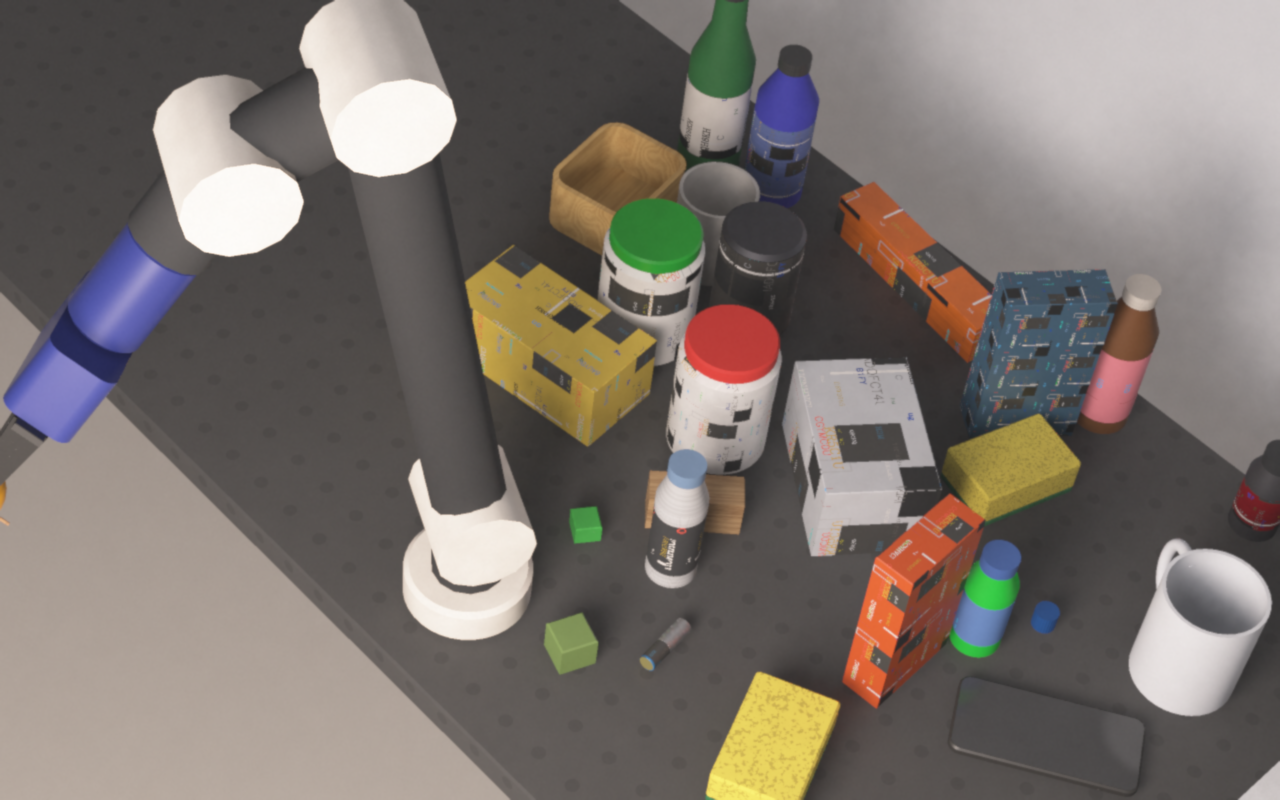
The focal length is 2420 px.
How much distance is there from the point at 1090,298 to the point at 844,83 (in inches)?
28.69

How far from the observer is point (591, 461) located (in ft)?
6.713

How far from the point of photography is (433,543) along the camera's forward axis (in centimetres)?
183.8

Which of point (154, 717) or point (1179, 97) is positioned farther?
point (154, 717)

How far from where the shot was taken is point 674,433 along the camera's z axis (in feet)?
6.686

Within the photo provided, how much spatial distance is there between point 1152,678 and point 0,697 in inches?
60.17

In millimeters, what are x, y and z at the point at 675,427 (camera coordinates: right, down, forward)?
(30, 23, 2032)

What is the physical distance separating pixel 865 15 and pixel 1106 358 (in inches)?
25.82

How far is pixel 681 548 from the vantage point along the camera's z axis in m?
1.927

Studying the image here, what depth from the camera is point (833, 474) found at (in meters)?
1.953

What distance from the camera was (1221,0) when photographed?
7.219 feet

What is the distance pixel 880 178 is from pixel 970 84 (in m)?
0.213

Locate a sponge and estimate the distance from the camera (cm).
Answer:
[1010,469], 203.3 cm

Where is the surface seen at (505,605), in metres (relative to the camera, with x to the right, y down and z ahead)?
(-0.105, 0.161, 1.898)

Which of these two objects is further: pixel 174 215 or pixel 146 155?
pixel 146 155

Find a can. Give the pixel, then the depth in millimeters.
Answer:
(760, 260), 2072 millimeters

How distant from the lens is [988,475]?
6.648 ft

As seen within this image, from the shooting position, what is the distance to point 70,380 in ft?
5.120
